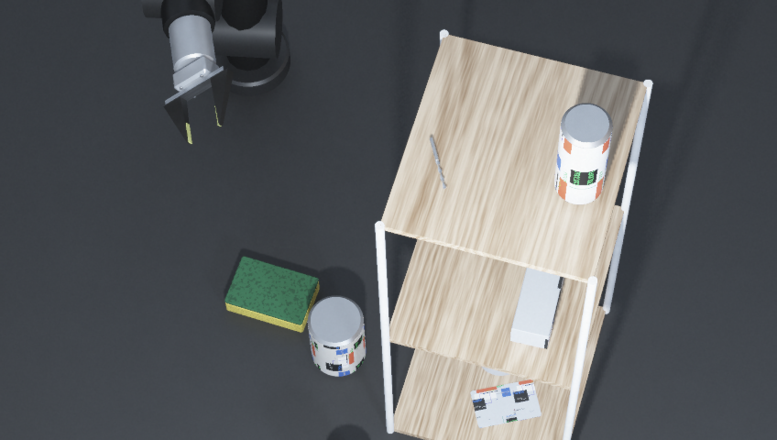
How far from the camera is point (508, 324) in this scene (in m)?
2.45

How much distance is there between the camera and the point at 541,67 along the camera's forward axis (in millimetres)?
2264

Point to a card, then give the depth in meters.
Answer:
[506,403], 2.729 meters

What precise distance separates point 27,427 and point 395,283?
537 mm

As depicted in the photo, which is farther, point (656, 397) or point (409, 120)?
point (409, 120)

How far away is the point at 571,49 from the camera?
9.801ft

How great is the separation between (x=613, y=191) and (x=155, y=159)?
92.8 centimetres

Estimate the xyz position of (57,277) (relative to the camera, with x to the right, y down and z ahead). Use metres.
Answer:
(-0.461, 0.080, 2.838)

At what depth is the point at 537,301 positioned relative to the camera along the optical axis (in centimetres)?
242.6

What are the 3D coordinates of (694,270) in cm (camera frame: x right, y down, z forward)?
(42.5, 7.0, 282.3)

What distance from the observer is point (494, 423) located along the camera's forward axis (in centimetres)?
271.7

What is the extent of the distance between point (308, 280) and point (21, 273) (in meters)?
0.40

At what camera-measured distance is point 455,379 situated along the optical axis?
2.75 metres

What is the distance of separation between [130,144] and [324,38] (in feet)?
1.08

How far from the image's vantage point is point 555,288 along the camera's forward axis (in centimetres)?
243.3

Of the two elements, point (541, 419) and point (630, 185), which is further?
point (541, 419)

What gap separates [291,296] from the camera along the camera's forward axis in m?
2.78

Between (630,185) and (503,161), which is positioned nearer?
(503,161)
